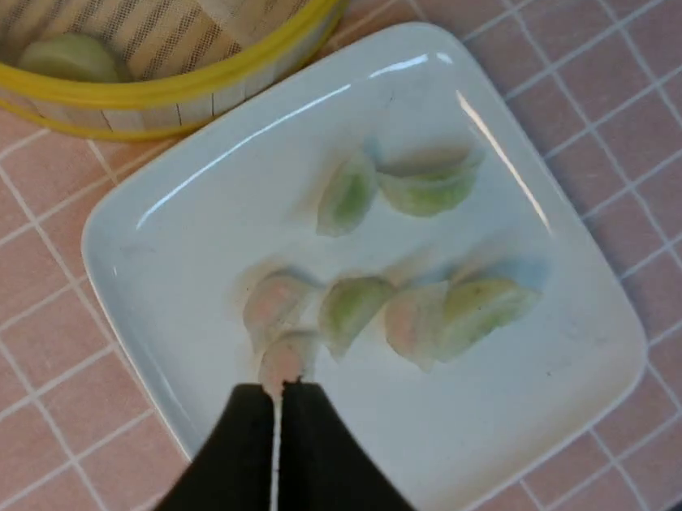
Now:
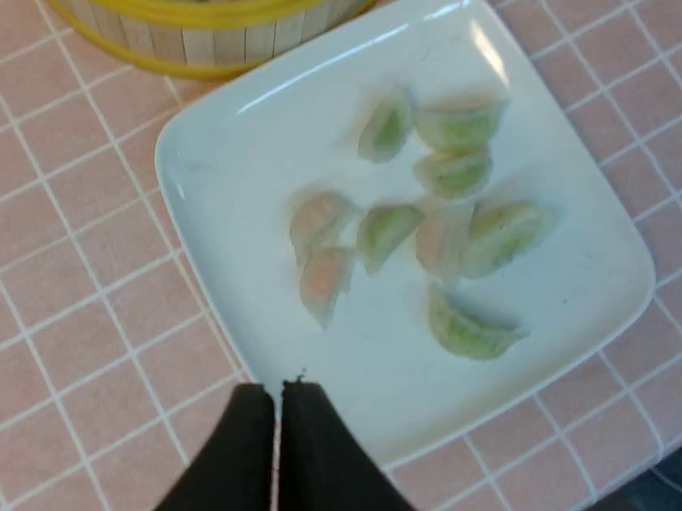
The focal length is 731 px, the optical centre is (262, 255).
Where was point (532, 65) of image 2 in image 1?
[508, 107]
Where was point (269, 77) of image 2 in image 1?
[210, 138]
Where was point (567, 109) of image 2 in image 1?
[548, 155]
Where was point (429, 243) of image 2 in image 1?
[399, 325]
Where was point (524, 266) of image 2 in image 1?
[505, 340]
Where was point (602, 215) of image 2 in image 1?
[588, 279]
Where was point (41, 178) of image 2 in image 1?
out of view
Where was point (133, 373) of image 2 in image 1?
[76, 481]
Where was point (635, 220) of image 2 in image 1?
[622, 277]
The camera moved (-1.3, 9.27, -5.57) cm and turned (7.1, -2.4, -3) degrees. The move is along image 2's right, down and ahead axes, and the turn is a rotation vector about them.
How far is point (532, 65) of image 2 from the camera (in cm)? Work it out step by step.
Match in image 1: (508, 107)
Lens distortion: small
Without the rotation = (508, 107) rotated by (-7.1, 2.4, 3) degrees = (543, 212)
Parallax in y = 212 - 65 = 147 px
Pixels from centre = 212 - 255 = -43 px
Depth = (focal length * move down - pixels from centre * move ahead) / parallax = (731 * 9.27 - (-43) * (-5.57)) / 147 = (6776.37 - 239.51) / 147 = 6536.86 / 147 = 44.5 cm
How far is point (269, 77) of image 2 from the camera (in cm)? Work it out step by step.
Match in image 1: (210, 138)
Lens distortion: small
Without the rotation = (210, 138) rotated by (-7.1, 2.4, 3) degrees = (245, 228)
Parallax in y = 228 - 77 = 151 px
Pixels from centre = 228 - 255 = -27 px
Depth = (focal length * move down - pixels from centre * move ahead) / parallax = (731 * 9.27 - (-27) * (-5.57)) / 151 = (6776.37 - 150.39) / 151 = 6625.98 / 151 = 43.9 cm
